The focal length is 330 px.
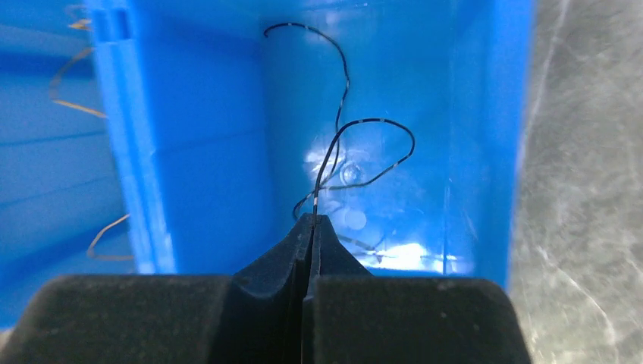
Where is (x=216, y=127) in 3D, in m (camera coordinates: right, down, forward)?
(-0.062, -0.029, 0.183)

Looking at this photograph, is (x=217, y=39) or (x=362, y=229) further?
(x=362, y=229)

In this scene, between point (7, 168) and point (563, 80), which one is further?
point (7, 168)

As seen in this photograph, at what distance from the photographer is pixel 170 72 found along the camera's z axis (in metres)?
0.150

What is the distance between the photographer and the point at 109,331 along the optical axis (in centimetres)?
3.0

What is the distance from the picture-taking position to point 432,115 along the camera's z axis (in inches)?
8.24

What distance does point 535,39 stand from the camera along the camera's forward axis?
7.45 inches

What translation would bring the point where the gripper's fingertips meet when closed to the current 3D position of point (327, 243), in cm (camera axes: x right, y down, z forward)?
(0.6, 0.1, -4.4)

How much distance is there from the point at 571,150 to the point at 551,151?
1.1 cm

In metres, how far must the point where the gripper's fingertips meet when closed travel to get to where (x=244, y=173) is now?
0.081

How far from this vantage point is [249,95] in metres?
0.215

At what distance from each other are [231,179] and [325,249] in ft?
0.378

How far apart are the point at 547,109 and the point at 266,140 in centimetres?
18.2

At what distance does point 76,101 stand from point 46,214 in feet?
0.291

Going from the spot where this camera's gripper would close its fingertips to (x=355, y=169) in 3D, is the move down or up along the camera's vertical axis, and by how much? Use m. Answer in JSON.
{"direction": "up", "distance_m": 0.026}

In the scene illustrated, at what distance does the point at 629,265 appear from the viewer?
206mm

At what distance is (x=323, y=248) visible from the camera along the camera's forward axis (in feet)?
0.327

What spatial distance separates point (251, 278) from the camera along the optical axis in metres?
0.075

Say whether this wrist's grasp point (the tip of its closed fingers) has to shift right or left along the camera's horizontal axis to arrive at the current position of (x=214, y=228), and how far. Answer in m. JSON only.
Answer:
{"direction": "left", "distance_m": 0.056}

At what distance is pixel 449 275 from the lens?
9.17 inches

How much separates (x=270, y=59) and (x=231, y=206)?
10.5 centimetres

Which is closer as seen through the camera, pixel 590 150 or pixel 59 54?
pixel 590 150

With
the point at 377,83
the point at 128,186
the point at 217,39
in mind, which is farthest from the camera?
the point at 377,83

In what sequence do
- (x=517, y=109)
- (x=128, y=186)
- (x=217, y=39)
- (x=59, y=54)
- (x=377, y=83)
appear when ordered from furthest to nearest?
(x=59, y=54)
(x=377, y=83)
(x=217, y=39)
(x=128, y=186)
(x=517, y=109)

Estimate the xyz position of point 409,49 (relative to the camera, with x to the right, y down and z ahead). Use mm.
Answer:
(51, -81, 203)

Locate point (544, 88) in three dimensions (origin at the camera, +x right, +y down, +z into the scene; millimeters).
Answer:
(129, -55, 194)

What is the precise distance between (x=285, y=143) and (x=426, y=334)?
0.219 m
